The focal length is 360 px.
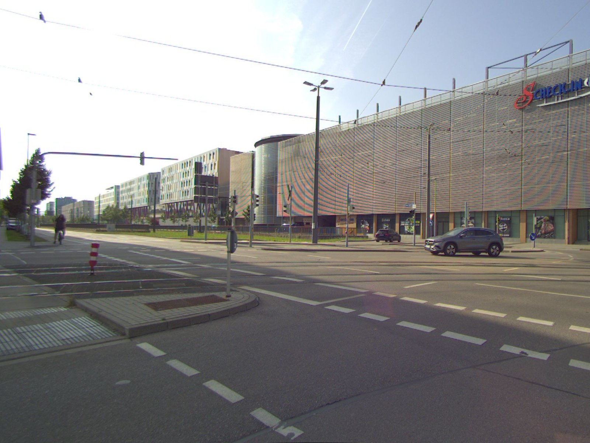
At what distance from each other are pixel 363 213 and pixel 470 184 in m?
22.7

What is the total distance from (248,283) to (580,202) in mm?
50387

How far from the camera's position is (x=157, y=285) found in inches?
317

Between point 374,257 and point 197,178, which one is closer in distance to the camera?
point 374,257

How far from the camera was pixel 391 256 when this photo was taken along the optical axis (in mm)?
16553

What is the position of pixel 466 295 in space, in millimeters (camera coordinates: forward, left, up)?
(7168, -3478, -1449)

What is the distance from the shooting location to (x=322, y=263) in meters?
13.0

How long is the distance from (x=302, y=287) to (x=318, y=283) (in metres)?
0.63

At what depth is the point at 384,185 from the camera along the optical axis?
223 ft

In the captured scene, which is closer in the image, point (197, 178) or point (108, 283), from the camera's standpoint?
point (108, 283)

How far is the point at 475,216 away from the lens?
179 feet

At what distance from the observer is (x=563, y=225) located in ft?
147

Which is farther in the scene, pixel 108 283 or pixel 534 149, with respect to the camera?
pixel 534 149

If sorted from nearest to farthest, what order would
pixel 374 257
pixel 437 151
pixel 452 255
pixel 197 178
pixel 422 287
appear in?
1. pixel 422 287
2. pixel 374 257
3. pixel 452 255
4. pixel 197 178
5. pixel 437 151

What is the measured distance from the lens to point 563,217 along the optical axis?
44.9 meters

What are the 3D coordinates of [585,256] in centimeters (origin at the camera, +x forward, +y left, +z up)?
(1885, -1576, -180)

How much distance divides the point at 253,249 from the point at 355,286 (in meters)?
11.3

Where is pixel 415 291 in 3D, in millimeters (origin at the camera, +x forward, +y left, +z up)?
(7575, -2556, -1430)

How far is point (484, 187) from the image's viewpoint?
5301cm

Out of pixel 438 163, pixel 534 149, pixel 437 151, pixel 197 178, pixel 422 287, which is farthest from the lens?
pixel 437 151

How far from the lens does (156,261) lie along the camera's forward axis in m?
13.5

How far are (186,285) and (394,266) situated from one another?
7052mm

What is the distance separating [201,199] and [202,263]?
1744 cm
